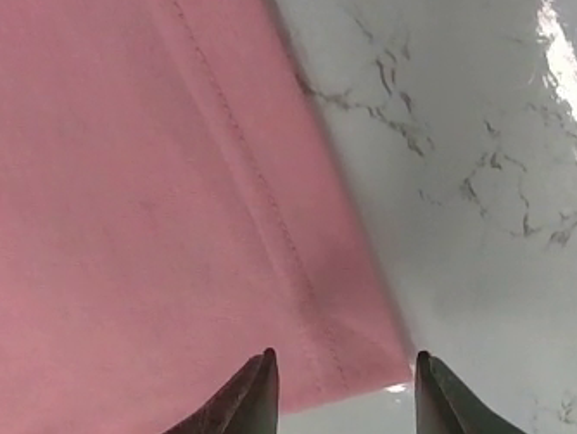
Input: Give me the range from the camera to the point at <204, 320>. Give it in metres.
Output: about 0.175 m
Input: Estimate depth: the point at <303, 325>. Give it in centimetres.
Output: about 16.9 cm
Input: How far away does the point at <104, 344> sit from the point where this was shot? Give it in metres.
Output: about 0.184 m
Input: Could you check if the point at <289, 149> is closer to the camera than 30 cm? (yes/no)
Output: yes
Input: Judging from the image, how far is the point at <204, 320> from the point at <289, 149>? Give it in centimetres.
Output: about 5.1 cm
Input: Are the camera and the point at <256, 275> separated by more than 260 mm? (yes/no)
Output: no
